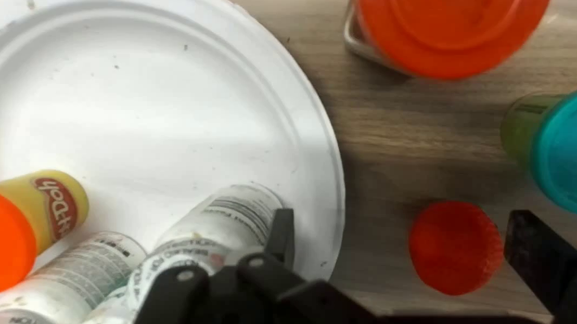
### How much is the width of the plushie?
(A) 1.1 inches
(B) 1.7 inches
B

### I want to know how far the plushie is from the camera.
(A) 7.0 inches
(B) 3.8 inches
A

